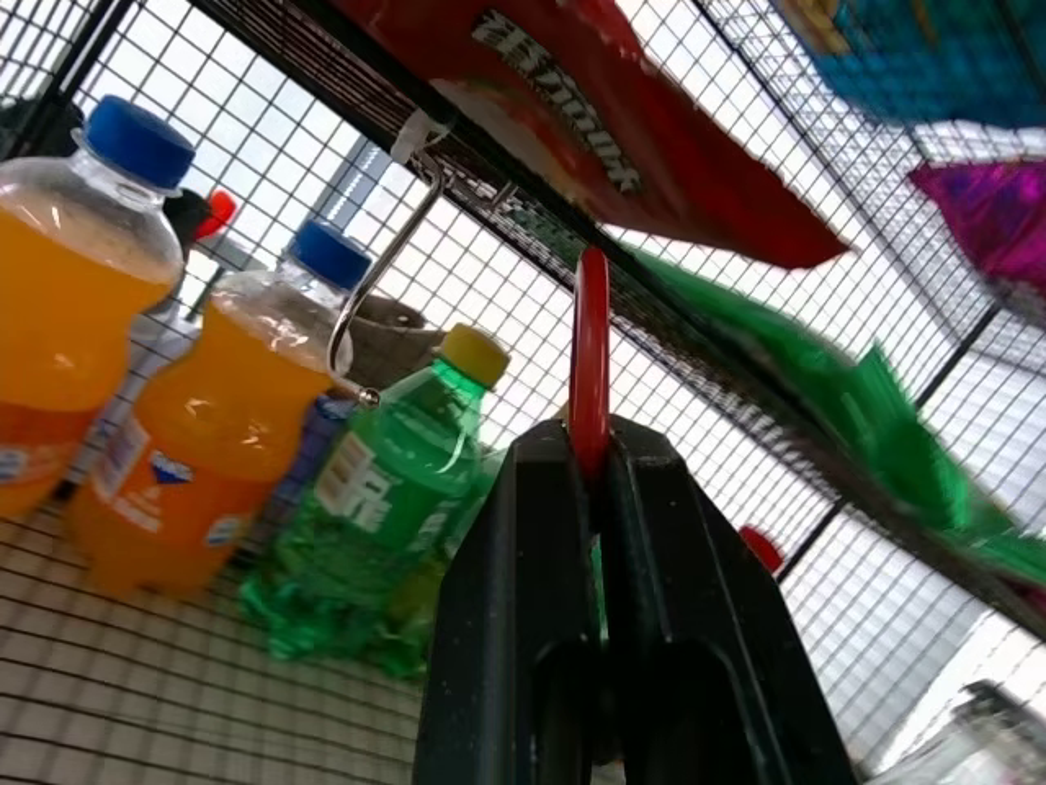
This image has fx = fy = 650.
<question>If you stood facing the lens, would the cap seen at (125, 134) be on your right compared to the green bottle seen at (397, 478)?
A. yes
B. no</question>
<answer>A</answer>
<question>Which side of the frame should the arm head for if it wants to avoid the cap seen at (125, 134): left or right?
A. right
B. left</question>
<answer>A</answer>
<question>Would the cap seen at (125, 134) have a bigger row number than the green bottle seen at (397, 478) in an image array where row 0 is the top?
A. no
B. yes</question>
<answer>A</answer>
